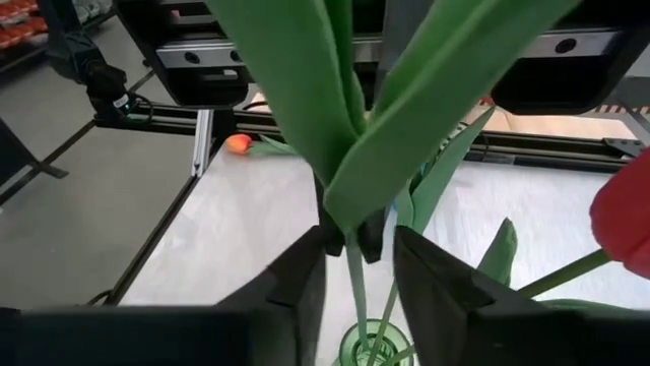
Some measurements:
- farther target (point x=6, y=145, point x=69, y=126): point x=69, y=126
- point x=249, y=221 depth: 48.7 cm
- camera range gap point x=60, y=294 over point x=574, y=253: 86.1 cm
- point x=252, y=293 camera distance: 6.3 cm
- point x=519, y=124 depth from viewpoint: 64.6 cm
